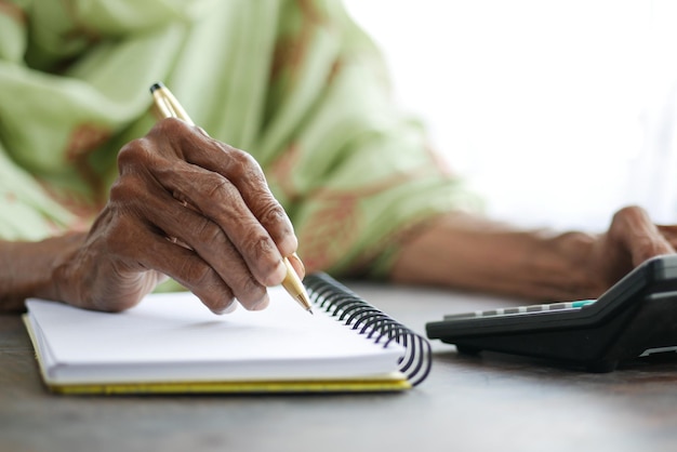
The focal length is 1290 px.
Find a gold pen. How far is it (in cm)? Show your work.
Pixel: (178, 111)
Opposite edges: (155, 83), (310, 313)
Size in pixels = √((310 - 155)² + (313 - 83)²) = 277 px
True size ≈ 12.5 cm
Distance from the camera = focal length × true size / size in pixels = 1290 × 12.5 / 277 = 58.2 cm
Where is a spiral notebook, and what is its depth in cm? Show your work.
Pixel: (228, 345)
Opposite edges: (34, 345), (429, 348)
Size in pixels = √((429 - 34)² + (348 - 345)²) = 395 px
True size ≈ 14.7 cm
Distance from the camera = focal length × true size / size in pixels = 1290 × 14.7 / 395 = 48.0 cm
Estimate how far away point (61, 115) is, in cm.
80.0
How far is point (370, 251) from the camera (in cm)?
85.8
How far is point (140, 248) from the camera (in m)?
0.533
